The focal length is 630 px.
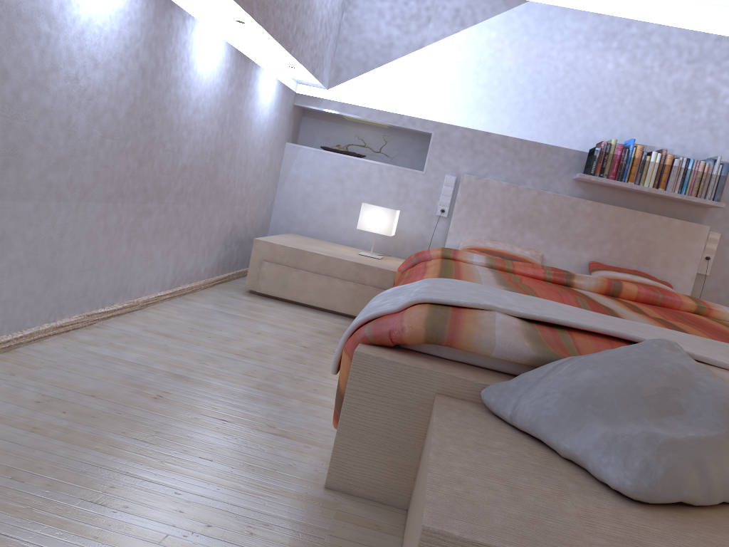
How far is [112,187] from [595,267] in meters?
3.06

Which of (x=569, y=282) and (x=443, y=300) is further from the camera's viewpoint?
(x=569, y=282)

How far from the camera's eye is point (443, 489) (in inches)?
39.4

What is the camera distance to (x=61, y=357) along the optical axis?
2049mm

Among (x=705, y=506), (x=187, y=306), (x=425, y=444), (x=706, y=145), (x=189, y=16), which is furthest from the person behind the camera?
(x=706, y=145)

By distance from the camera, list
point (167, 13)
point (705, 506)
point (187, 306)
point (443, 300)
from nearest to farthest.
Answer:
point (705, 506), point (443, 300), point (167, 13), point (187, 306)

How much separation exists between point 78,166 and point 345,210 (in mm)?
2524

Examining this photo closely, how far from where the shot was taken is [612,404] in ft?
4.21

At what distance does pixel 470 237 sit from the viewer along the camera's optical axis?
4.35 meters

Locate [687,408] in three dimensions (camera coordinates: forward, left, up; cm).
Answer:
(130, -67, -28)

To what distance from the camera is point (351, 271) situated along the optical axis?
3.64 m

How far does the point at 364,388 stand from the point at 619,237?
3.21m

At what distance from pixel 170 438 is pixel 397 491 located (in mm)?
607

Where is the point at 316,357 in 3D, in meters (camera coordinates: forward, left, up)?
(2.71, 0.21, -0.36)

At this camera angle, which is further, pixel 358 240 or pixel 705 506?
pixel 358 240

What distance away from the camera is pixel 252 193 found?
13.4 feet

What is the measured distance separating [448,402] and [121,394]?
1000 mm

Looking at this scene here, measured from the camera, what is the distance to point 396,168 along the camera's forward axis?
447 centimetres

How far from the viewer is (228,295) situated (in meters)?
3.54

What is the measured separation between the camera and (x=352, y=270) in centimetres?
363

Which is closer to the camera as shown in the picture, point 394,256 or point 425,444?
point 425,444

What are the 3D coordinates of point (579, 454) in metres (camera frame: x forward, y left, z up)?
(1.20, -0.41, -0.34)

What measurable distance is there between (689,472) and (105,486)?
1173 millimetres
